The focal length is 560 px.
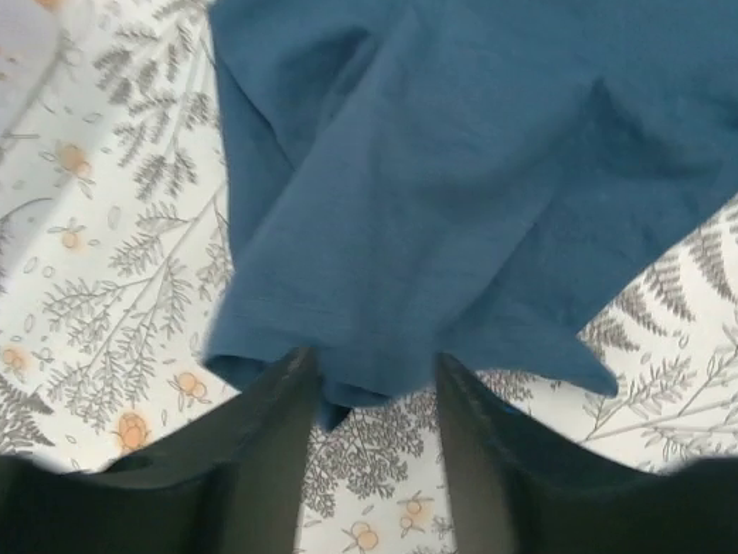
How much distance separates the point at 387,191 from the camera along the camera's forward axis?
6.99 inches

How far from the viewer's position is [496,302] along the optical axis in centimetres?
23.2

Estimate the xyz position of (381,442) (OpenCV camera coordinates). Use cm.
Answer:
(0.6, 8.0, 26.4)

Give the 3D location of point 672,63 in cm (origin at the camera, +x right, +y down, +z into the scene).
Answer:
(11.6, -8.2, 21.1)

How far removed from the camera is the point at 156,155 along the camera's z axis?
0.28 metres

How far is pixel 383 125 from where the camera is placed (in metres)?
0.18

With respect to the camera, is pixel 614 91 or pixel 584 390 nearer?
pixel 614 91

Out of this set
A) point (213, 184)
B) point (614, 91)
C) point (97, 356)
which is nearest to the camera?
point (614, 91)

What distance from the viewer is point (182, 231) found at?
27.9 cm

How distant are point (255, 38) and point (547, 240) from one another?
14.8 cm

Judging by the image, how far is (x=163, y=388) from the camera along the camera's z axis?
28.9cm

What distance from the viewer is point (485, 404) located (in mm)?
102

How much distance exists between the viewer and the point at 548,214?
0.23 meters

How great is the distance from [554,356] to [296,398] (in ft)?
0.47

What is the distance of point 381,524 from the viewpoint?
0.27 metres

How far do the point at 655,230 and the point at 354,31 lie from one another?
0.14 metres

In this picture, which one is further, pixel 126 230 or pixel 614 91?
pixel 126 230

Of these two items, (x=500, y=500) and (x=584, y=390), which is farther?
(x=584, y=390)

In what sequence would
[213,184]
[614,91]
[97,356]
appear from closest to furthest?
[614,91] → [213,184] → [97,356]

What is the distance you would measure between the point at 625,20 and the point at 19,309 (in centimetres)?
32.5

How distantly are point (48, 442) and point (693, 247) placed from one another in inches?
13.42

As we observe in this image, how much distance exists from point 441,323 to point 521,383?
2.69 inches

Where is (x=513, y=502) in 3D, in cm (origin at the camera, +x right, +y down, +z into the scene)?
(1.7, 2.6, 6.2)
